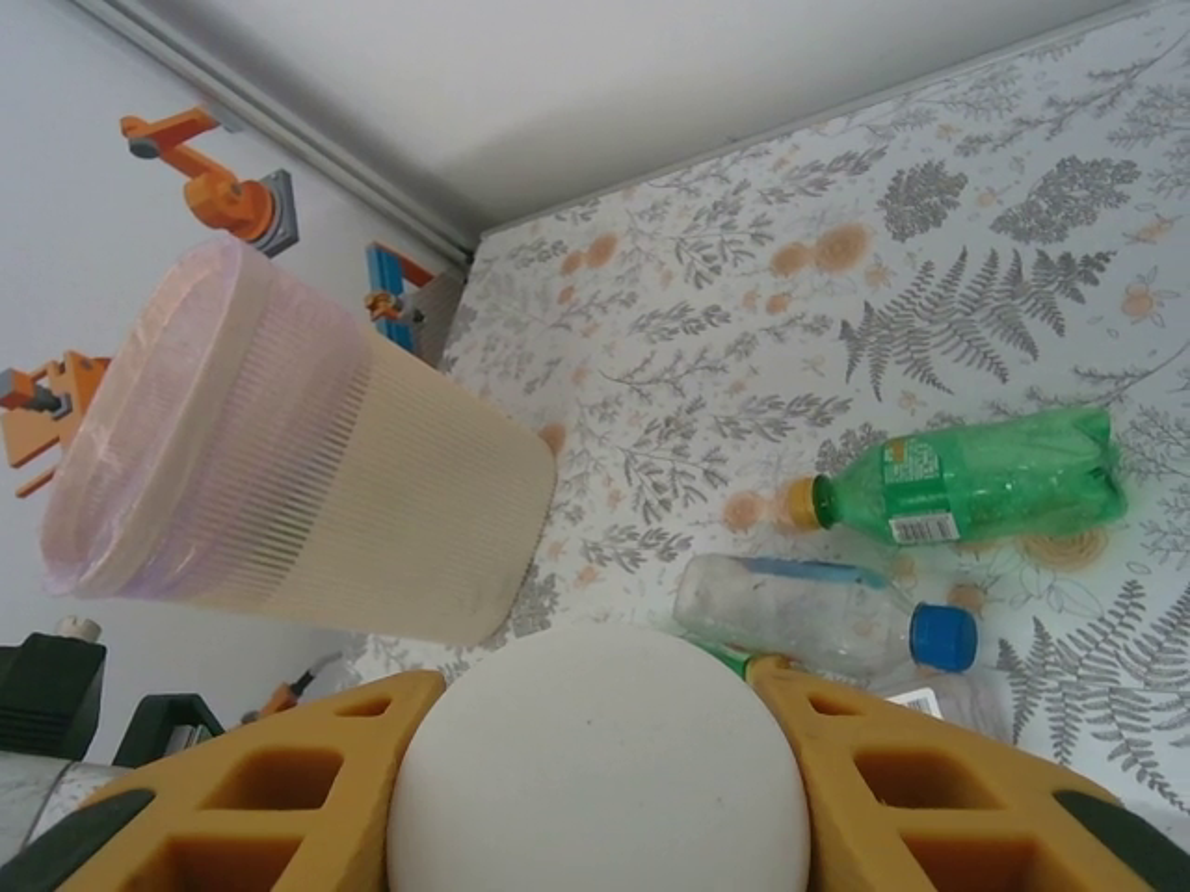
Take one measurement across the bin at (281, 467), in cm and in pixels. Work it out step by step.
Actual span ≈ 36.9 cm
Opposite edges: (98, 390), (512, 603)
Apparent span = √((512 - 98)² + (603 - 390)²) = 466 px
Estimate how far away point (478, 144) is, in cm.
82.0
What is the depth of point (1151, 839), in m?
0.06
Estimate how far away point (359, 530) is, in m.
0.49
